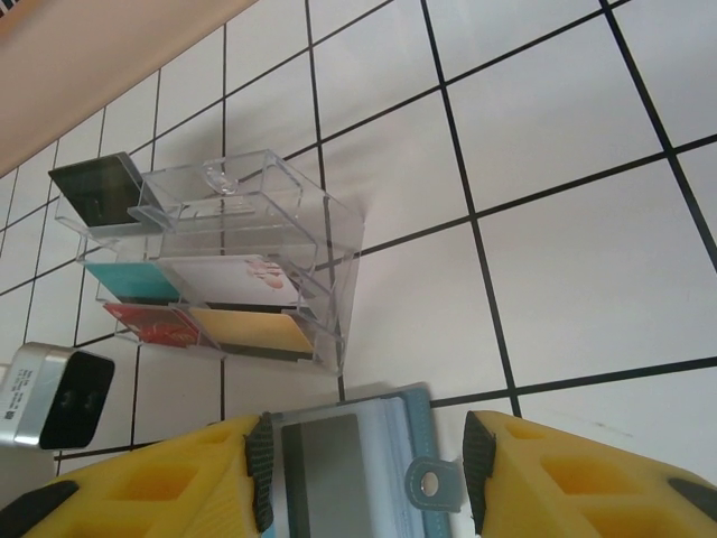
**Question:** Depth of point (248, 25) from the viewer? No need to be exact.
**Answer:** 43 cm or so.

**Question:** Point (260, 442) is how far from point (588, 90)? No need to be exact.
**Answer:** Looks like 25 cm.

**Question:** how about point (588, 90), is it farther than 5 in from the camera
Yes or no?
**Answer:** Yes.

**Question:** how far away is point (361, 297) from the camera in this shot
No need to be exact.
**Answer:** Roughly 28 cm.

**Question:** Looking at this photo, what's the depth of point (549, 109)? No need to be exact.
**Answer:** About 25 cm.

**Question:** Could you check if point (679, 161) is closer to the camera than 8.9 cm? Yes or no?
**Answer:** No.

